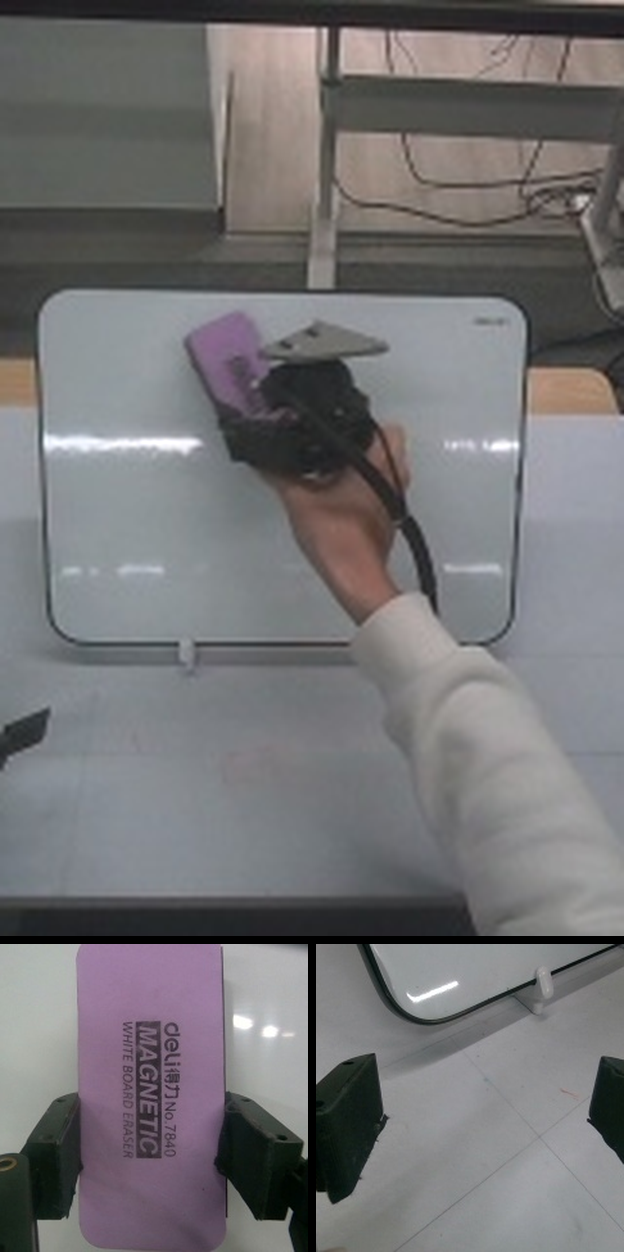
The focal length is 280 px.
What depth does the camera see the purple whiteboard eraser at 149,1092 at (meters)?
0.092 meters
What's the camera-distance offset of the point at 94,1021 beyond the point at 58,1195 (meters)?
0.023 meters
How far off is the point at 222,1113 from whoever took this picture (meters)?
0.094 meters
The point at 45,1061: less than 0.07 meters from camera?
Nope
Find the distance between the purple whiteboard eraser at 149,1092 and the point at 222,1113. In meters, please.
0.025 meters
